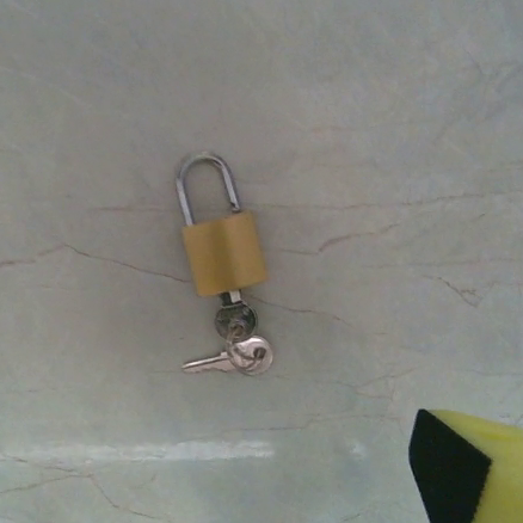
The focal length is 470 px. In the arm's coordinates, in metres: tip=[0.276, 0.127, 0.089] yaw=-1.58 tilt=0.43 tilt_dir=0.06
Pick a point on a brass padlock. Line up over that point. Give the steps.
Brass padlock: pixel (226, 258)
Spot straight below the gripper: (205, 350)
Error right in the picture ≈ 0.008 m
Error up in the picture ≈ 0.033 m
Picture right, in the arm's axes = (cos(yaw), sin(yaw)) = (cos(-1.58), sin(-1.58)) = (-0.009, -1.000)
Picture up, in the arm's axes = (-sin(yaw), cos(yaw)) = (1.000, -0.009)
Move = error right × picture right + error up × picture up = 0.008 × (-0.009, -1.000) + 0.033 × (1.000, -0.009) = (0.033, -0.008) m
Target = tip + move = (0.276, 0.127) + (0.033, -0.008) = (0.309, 0.119) m
Length of the move = √(0.033² + (-0.008)²) = 0.034 m
Already lined up (within 0.02 m)? 0.034 ≥ 0.02, so no
